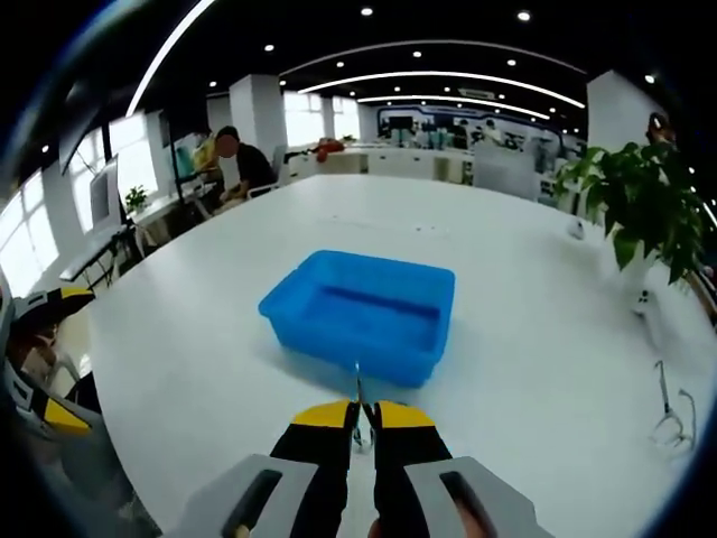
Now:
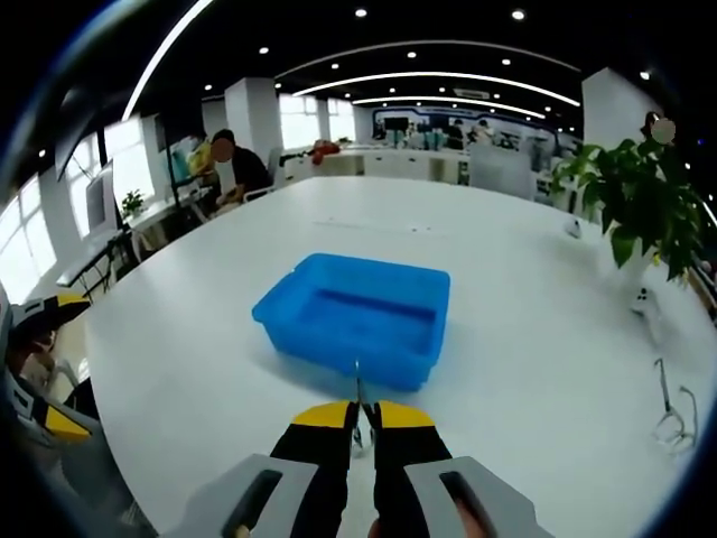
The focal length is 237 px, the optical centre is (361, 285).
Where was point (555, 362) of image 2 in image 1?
[556, 362]
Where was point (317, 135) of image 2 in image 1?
[322, 132]
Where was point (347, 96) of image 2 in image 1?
[352, 95]
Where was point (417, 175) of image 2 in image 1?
[421, 174]
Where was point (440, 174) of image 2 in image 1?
[444, 173]
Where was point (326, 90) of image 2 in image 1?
[331, 88]
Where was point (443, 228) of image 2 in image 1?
[447, 227]
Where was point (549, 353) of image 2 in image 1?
[550, 353]
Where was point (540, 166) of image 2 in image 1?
[544, 167]
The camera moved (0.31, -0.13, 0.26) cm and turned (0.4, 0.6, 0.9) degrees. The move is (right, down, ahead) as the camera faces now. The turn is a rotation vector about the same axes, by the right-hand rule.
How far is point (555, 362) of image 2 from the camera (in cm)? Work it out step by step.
In image 1: (556, 362)
Lens distortion: too large to triangulate
Depth by eye ≈ 18.4 cm
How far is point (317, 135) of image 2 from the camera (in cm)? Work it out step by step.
In image 1: (322, 132)
Lens distortion: too large to triangulate
Depth by eye ≈ 505.4 cm
